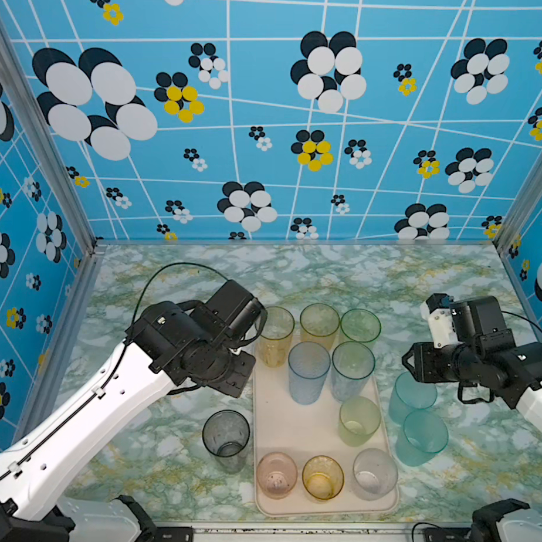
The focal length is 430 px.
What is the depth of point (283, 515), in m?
0.79
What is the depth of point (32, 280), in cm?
100.3
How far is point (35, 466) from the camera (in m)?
0.40
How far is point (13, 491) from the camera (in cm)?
39.2
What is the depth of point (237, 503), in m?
0.81
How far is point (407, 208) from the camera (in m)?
1.19
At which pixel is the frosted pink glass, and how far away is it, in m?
(277, 473), 0.828 m
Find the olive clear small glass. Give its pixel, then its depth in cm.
(323, 478), 82.5 cm
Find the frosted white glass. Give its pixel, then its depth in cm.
(374, 476), 82.5 cm
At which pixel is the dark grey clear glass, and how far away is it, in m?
(227, 443), 0.867 m
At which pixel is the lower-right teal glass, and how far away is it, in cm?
(427, 436), 81.5 cm
